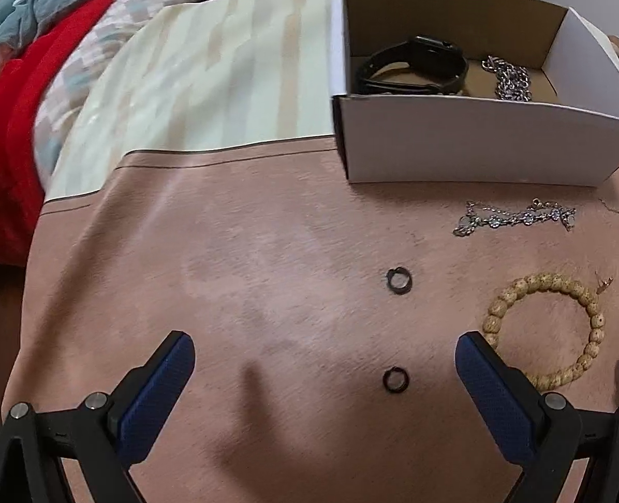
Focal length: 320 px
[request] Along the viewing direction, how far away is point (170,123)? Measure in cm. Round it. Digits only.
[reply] 20
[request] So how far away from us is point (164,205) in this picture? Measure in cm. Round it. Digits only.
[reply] 19
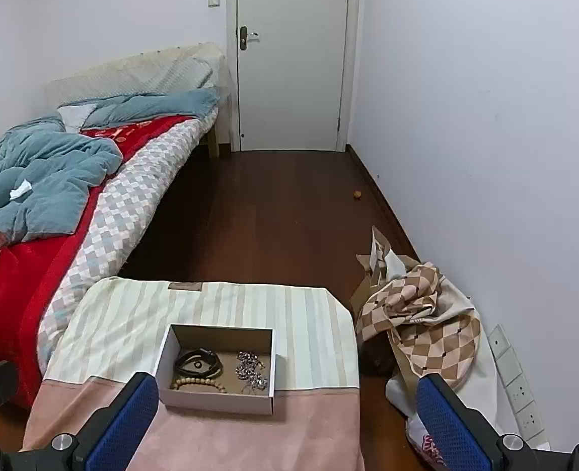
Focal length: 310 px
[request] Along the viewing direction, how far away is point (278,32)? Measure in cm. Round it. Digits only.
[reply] 193
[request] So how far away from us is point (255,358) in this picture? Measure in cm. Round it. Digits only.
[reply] 50
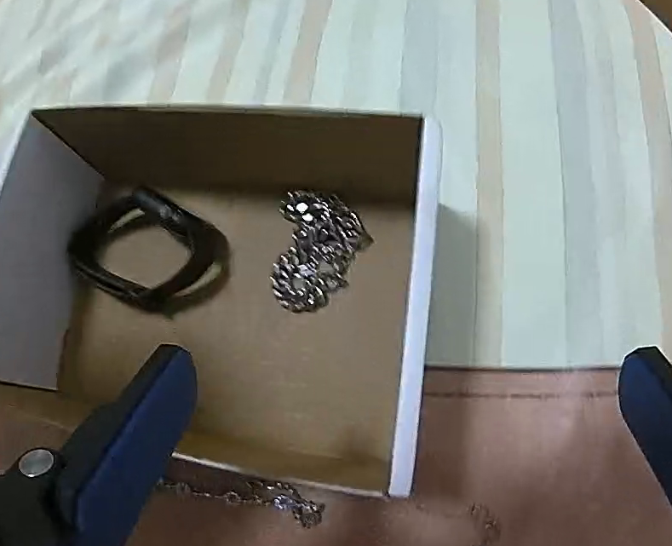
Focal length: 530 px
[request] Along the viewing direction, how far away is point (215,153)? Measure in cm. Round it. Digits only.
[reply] 21
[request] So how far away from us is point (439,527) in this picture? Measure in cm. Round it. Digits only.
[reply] 19
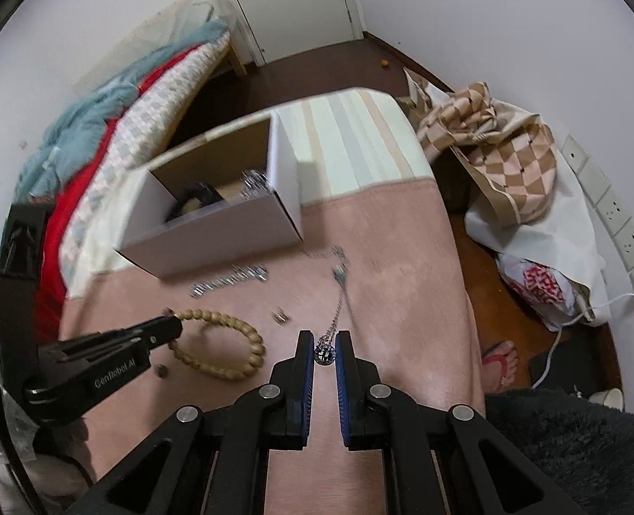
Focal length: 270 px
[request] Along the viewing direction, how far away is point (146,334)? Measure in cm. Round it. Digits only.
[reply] 16
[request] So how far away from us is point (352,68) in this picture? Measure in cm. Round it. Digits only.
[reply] 137
